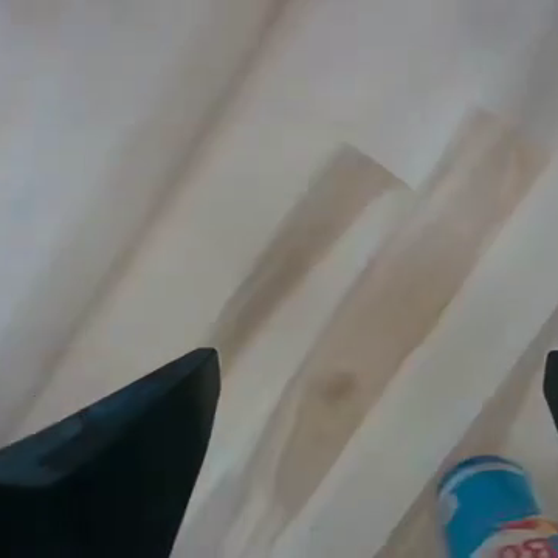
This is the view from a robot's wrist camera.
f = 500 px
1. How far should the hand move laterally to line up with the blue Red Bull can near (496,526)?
5.0 cm to the right
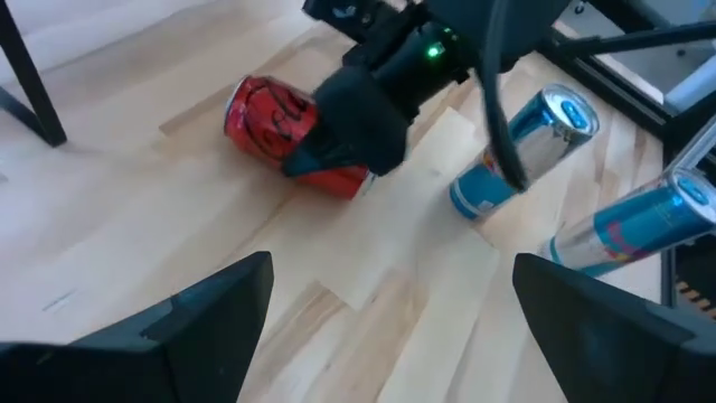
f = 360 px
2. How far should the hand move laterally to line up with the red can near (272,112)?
8.0 cm to the left
